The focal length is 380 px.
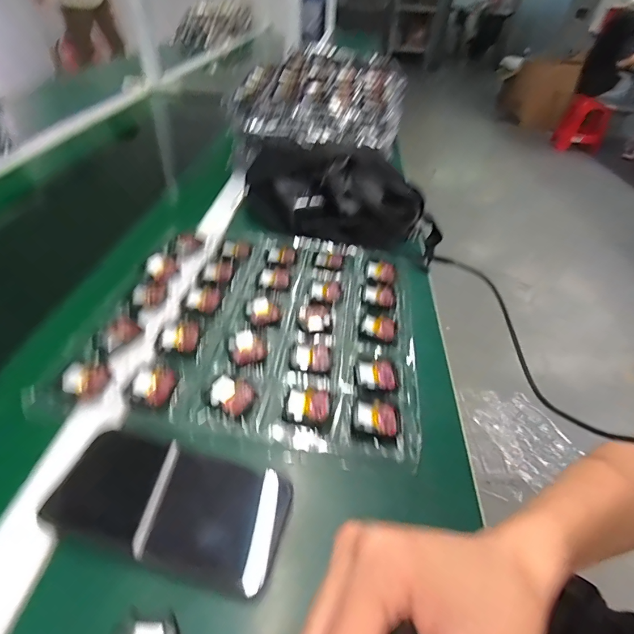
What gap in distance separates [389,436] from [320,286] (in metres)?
0.220

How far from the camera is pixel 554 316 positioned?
1.550 m

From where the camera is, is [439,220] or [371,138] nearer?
[371,138]

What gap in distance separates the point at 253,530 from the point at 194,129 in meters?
1.351

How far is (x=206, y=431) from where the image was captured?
0.322 meters

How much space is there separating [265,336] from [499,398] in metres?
1.067

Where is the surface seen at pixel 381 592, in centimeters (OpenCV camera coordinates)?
(2.7, 11.5, 16.1)

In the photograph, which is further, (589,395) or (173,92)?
(589,395)

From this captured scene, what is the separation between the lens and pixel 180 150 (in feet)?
4.426

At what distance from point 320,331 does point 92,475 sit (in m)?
0.239

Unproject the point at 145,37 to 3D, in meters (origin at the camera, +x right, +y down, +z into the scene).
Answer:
(-0.516, -0.839, 1.157)

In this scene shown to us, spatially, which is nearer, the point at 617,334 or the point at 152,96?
the point at 152,96

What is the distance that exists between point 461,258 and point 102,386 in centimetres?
274.1

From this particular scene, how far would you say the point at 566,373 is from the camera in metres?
1.473

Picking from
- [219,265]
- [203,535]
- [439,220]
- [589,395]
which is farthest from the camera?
[439,220]

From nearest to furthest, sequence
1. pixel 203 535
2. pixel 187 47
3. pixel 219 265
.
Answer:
pixel 203 535
pixel 219 265
pixel 187 47

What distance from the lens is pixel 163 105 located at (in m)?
1.246

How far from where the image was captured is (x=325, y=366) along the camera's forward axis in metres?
0.379

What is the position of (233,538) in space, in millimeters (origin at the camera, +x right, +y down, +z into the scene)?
(-58, 153, 265)

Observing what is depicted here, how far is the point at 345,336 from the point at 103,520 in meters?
0.262

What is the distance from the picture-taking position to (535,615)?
16.8cm

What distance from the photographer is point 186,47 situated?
6.435ft

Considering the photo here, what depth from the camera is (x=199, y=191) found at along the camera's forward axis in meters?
1.444
